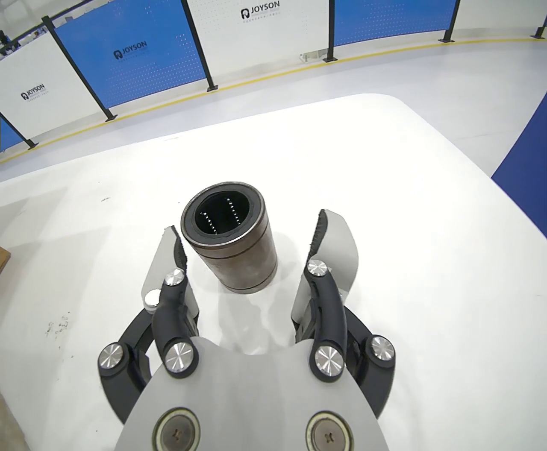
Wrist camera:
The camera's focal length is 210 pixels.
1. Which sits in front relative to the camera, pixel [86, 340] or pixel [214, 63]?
pixel [86, 340]
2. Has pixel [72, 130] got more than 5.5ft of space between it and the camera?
yes
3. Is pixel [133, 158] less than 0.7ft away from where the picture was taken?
no
